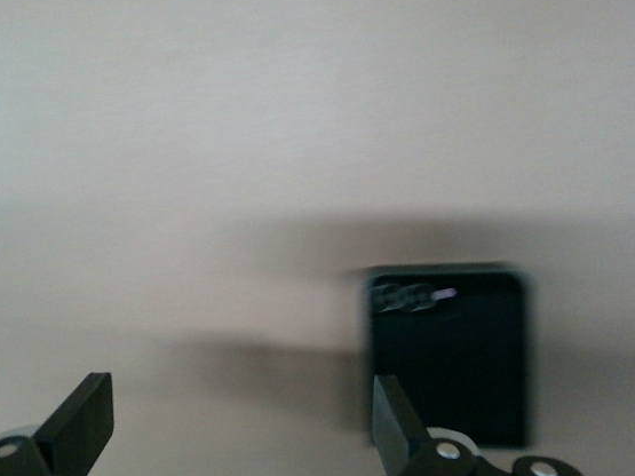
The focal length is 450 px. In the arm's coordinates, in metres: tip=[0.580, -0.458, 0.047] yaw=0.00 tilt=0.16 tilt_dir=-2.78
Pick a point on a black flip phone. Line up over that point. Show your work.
Black flip phone: pixel (451, 363)
Spot straight below the gripper: (268, 326)
Offset right in the picture ≈ 0.081 m
Offset up in the picture ≈ -0.004 m
Picture right, in the arm's axes = (cos(yaw), sin(yaw)) = (cos(0.00), sin(0.00)) = (1.000, 0.000)
Picture up, in the arm's axes = (-sin(yaw), cos(yaw)) = (0.000, 1.000)
Move = offset right · picture right + offset up · picture up = 0.081 · (1.000, 0.000) + (-0.004) · (0.000, 1.000) = (0.081, -0.004) m
Goal = tip + move = (0.580, -0.458) + (0.081, -0.004) = (0.661, -0.462) m
Distance to move = √(0.081² + (-0.004)²) = 0.081 m
Lined up before moving (within 0.02 m)? 0.081 ≥ 0.02, so no
